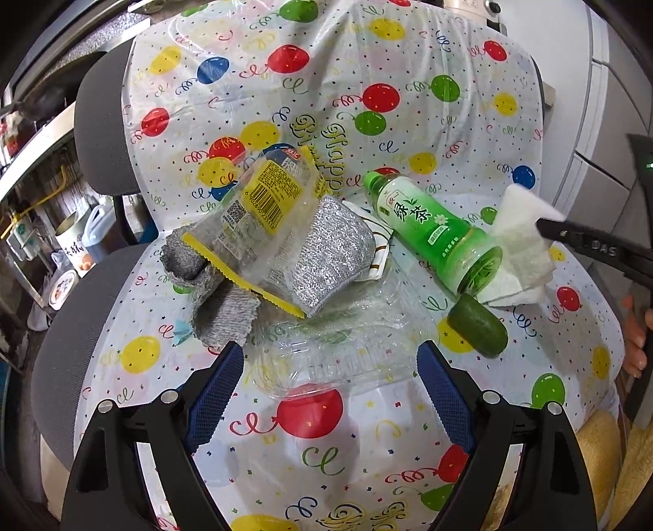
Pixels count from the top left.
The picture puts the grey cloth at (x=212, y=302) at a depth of 193 millimeters.
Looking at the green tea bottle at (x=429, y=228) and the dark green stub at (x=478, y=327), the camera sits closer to the dark green stub.
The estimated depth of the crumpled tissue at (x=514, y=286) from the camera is 208 millimeters.
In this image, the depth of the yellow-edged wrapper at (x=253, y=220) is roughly 188 millimeters.
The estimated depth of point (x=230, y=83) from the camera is 213 millimeters.
